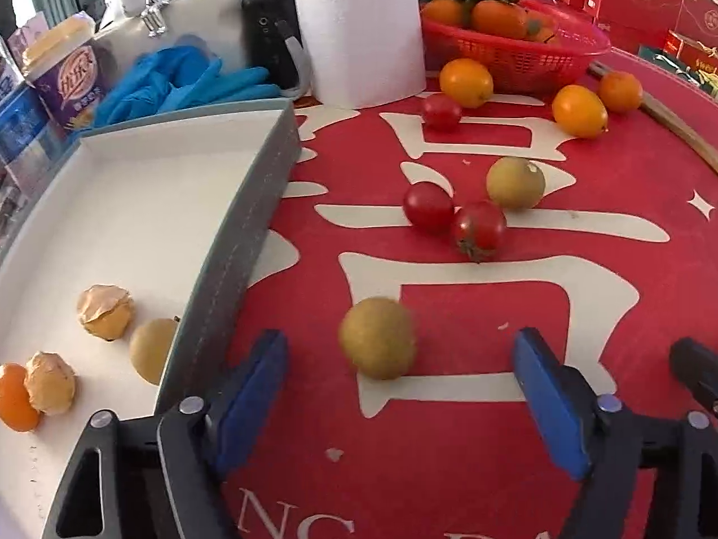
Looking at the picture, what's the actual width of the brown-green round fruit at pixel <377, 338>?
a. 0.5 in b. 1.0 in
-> b
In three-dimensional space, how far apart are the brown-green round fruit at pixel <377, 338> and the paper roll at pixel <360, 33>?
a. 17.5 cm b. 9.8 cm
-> a
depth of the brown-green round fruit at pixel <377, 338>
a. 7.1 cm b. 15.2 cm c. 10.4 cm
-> c
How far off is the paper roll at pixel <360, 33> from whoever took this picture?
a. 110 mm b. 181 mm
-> b
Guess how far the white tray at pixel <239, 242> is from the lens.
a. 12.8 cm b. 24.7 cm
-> a
